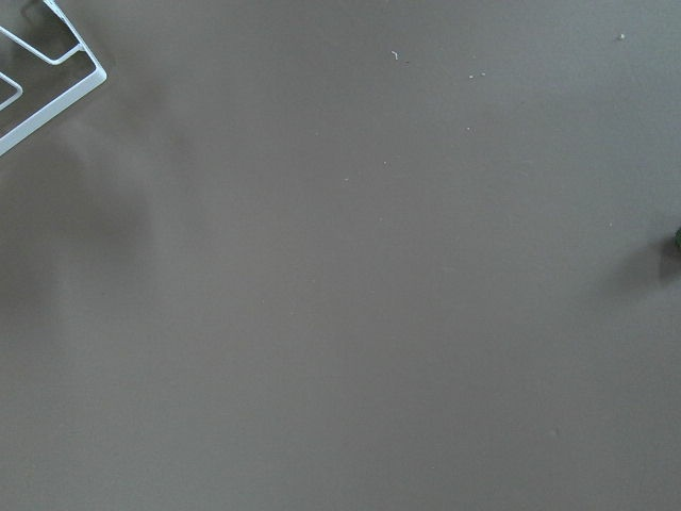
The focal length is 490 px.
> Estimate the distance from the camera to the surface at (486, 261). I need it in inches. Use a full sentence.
The photo places the surface at (486, 261) at a depth of 14.3 inches.
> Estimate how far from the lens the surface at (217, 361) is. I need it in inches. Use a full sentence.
Measured from the camera, the surface at (217, 361) is 14.2 inches away.
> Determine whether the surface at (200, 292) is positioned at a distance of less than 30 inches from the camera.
yes
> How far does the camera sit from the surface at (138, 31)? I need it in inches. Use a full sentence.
Relative to the camera, the surface at (138, 31) sits at a depth of 15.5 inches.
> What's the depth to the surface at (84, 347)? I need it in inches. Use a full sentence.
The distance between the camera and the surface at (84, 347) comes out to 14.3 inches.
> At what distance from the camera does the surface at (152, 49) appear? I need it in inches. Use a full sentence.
Measured from the camera, the surface at (152, 49) is 15.4 inches away.
